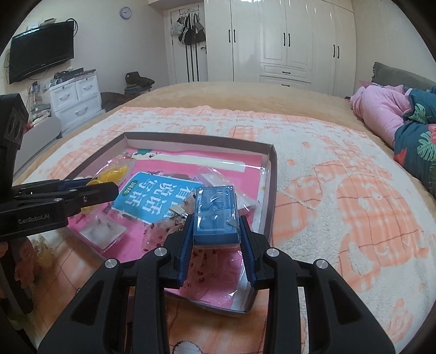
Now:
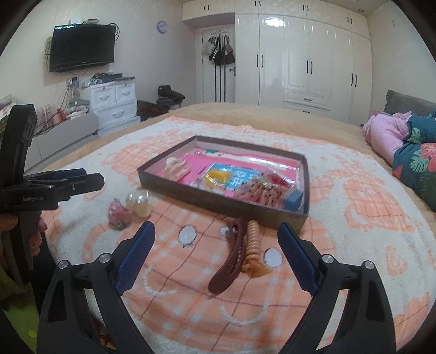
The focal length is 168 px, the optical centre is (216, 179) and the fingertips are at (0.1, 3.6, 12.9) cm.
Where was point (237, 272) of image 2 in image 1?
out of view
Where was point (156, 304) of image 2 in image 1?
out of view
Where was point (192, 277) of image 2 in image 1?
out of view
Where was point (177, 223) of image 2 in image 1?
[71, 283]
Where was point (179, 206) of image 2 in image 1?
[78, 255]
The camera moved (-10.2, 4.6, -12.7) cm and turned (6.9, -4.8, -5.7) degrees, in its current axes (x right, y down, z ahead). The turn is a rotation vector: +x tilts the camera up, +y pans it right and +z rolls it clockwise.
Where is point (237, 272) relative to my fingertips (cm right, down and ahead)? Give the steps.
Match in image 1: out of view, so can't triangulate
Estimated depth ≈ 15.5 cm
Right of the camera ≈ 2.2 cm
Down from the camera ≈ 9.7 cm
Offset = (right, down, depth) − fingertips = (2.2, 9.7, 15.5) − (0.1, 3.6, 12.9) = (2.1, 6.1, 2.6) cm
Between the fingers? no
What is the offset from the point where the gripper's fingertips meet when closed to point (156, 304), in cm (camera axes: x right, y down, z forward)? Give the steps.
Match in image 1: out of view, so can't triangulate
Estimated depth ≈ 12.3 cm
Right of the camera ≈ -5.9 cm
Down from the camera ≈ 12.4 cm
Offset = (right, down, depth) − fingertips = (-5.9, 12.4, 12.3) − (0.1, 3.6, 12.9) = (-6.0, 8.8, -0.6) cm
Between the fingers? no
